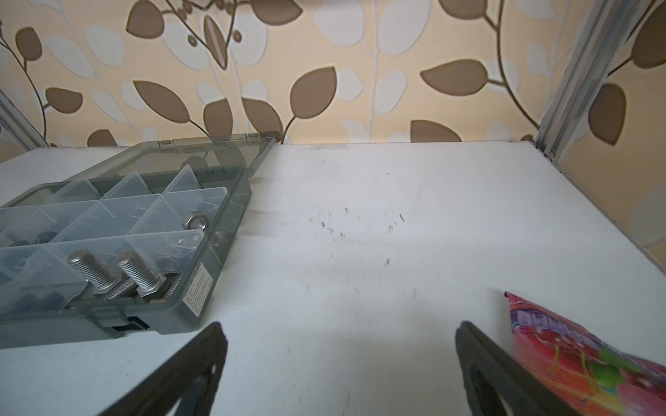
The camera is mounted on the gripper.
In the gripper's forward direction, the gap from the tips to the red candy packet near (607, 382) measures 0.008 metres.
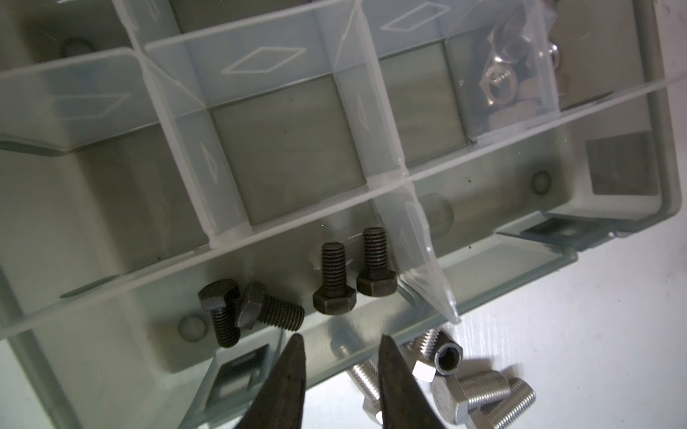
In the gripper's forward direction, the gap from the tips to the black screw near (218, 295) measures 0.027 metres.
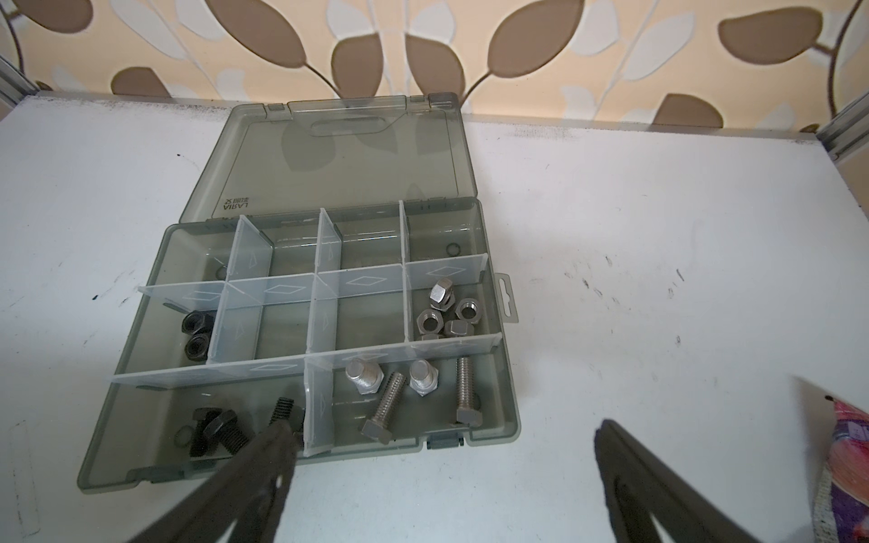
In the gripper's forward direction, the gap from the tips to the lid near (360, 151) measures 0.351 metres.
